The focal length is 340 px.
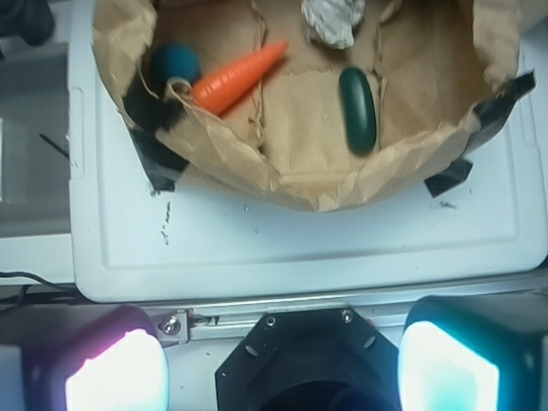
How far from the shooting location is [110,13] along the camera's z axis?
184 millimetres

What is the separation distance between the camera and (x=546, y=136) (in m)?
0.29

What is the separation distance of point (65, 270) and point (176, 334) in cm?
12.6

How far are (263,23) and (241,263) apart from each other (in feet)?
0.69

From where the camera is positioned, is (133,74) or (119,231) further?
(119,231)

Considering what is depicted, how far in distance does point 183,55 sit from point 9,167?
10.46 inches

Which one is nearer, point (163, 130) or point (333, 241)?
point (163, 130)

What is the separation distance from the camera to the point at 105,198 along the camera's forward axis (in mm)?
297

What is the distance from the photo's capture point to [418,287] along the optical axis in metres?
0.29

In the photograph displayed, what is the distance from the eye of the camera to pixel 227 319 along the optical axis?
0.948 feet

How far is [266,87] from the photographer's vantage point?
0.29 m

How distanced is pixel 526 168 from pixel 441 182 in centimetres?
8.7

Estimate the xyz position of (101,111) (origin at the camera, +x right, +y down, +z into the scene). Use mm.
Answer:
(-160, -87, 302)

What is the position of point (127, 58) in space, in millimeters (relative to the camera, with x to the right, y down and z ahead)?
(-78, -79, 175)

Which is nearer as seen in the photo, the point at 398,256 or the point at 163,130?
the point at 163,130

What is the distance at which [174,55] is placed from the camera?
260mm

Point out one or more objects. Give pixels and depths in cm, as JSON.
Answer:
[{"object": "white paper", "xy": [330, 5], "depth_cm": 25.7}, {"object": "grey sink", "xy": [4, 144], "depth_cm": 36.5}]

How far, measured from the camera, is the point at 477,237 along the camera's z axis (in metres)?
0.28
